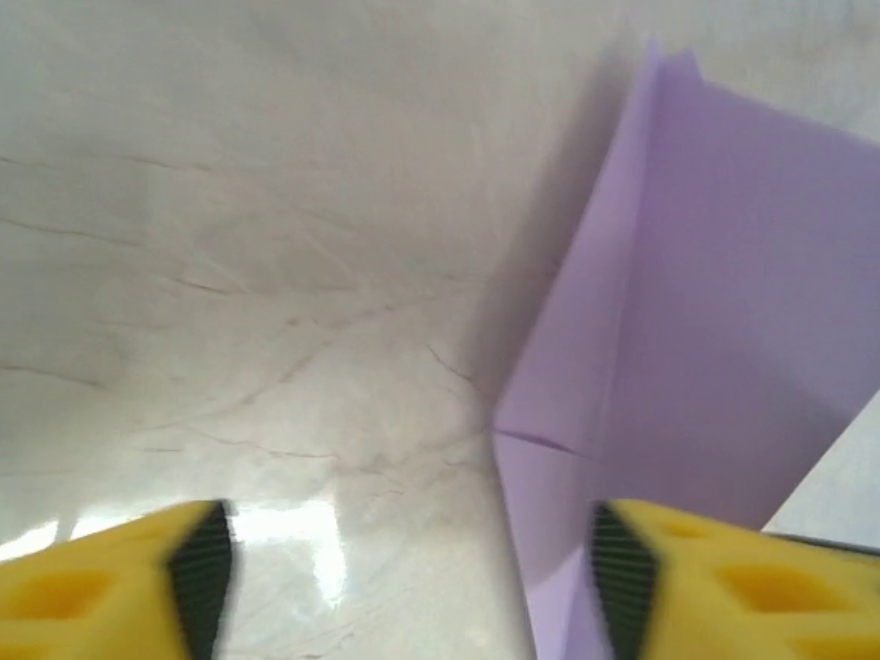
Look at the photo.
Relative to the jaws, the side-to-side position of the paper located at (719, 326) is 3.8 in right.
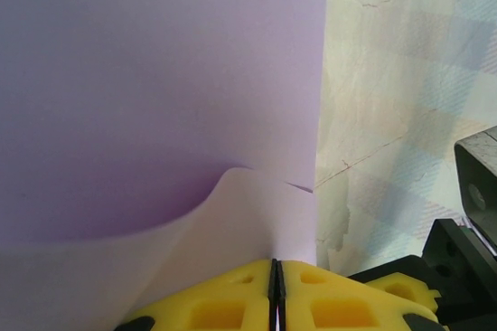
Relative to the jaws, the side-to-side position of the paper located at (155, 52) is 0.7 in left.
